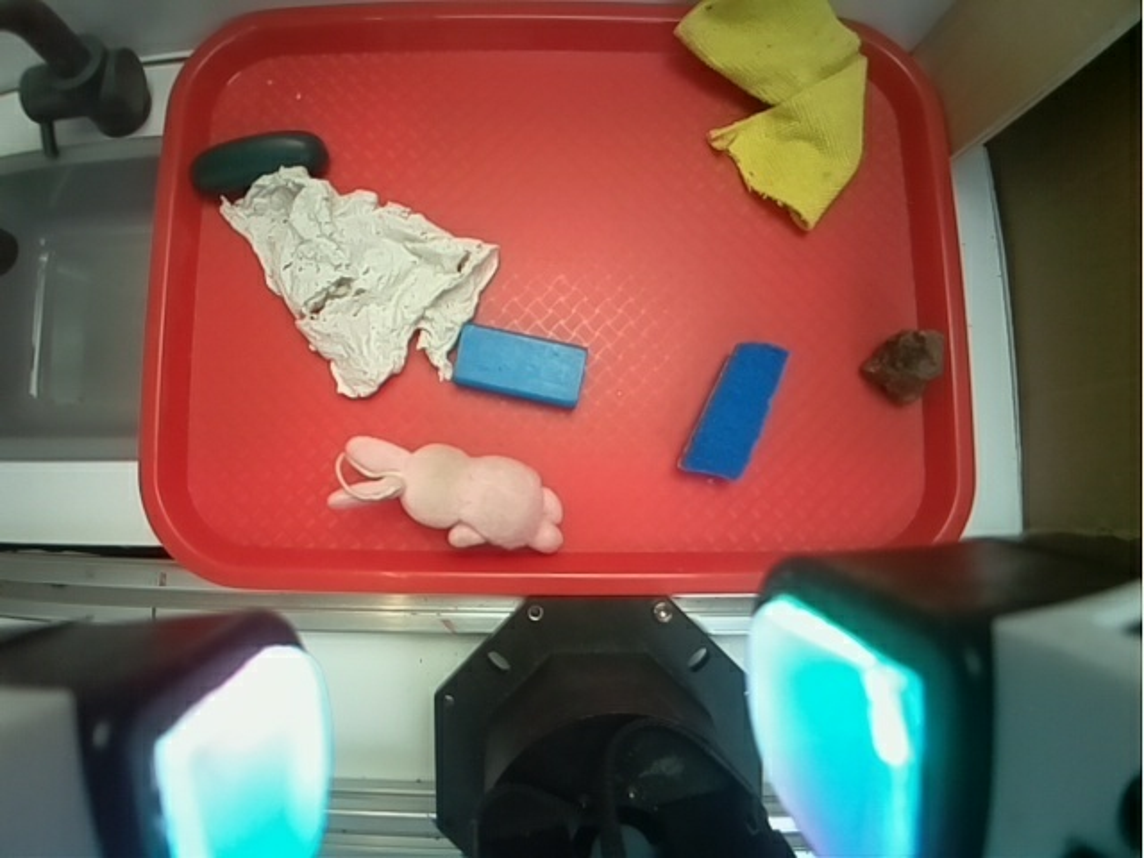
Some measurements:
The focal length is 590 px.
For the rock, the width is 0.038m.
